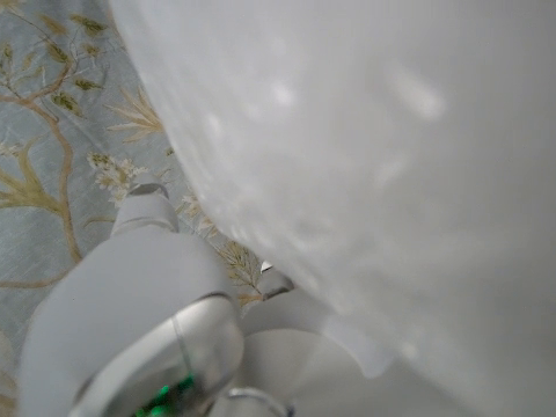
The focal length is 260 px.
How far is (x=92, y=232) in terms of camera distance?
0.357 metres

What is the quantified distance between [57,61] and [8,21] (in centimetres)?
7.8

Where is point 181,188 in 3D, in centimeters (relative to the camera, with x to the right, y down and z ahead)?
(-16.4, -3.1, 44.6)

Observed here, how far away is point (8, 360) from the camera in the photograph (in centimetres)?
27.2

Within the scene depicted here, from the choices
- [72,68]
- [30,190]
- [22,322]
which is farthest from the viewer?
[72,68]

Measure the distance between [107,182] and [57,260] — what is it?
0.383ft

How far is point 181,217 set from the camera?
0.428 m

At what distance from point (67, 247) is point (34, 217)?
5.0 centimetres

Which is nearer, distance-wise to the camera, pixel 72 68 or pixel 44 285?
pixel 44 285

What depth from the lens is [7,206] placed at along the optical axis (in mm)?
319

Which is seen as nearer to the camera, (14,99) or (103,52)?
(14,99)

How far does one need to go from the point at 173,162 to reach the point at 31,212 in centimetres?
19.4

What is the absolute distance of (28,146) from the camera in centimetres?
35.3

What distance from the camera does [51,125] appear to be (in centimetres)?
37.7

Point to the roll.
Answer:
[418, 174]

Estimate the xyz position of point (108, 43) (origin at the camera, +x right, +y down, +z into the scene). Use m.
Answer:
(-0.306, -0.274, 0.483)

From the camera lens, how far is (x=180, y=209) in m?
0.432

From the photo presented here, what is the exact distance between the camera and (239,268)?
44.2cm
